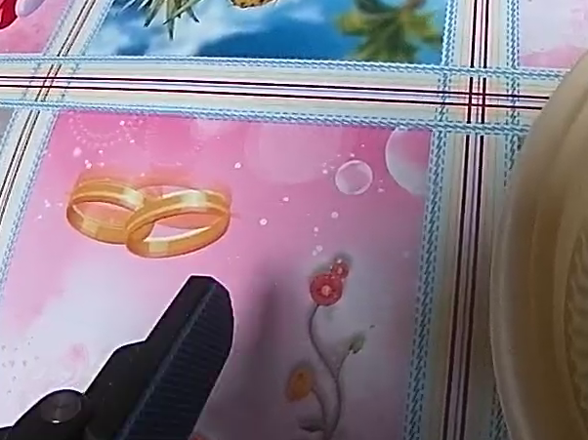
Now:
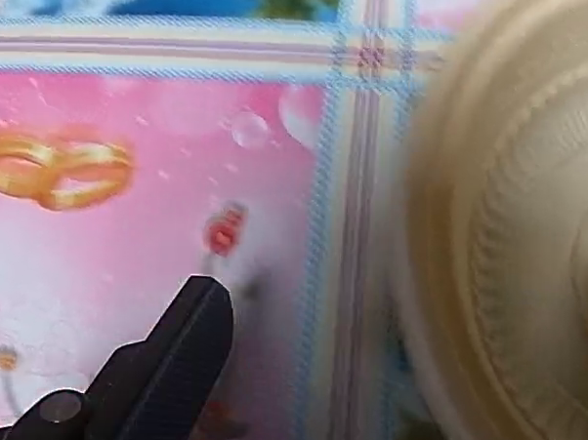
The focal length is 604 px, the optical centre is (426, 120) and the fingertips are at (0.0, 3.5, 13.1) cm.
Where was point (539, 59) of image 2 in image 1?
out of view
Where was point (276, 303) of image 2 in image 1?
[383, 357]
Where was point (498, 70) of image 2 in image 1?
out of view
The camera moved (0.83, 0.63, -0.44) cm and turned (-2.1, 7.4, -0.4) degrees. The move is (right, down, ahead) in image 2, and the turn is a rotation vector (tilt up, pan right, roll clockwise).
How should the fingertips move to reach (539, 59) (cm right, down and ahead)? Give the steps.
In image 1: out of view, so can't triangulate
Depth ≈ 14.1 cm
Right of the camera = (x - centre x) × depth / focal length = (539 - 426) × 14.1 / 604 = 2.6 cm
Down from the camera = (y - centre y) × depth / focal length = (59 - 120) × 14.1 / 604 = -1.4 cm
Offset = (right, down, depth) - fingertips = (2.6, -1.4, 14.1) - (0.0, 3.5, 13.1) = (2.6, -4.9, 1.0) cm
Is that point where the fingertips would close? no
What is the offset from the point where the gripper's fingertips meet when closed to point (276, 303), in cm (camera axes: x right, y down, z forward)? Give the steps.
In image 1: (383, 357)
Lens distortion: too large to triangulate
Depth ≈ 13.7 cm
Right of the camera ≈ -3.6 cm
Down from the camera ≈ 4.4 cm
Offset = (right, down, depth) - fingertips = (-3.6, 4.4, 13.7) - (0.0, 3.5, 13.1) = (-3.6, 0.9, 0.6) cm
Is that point where the fingertips would close? maybe
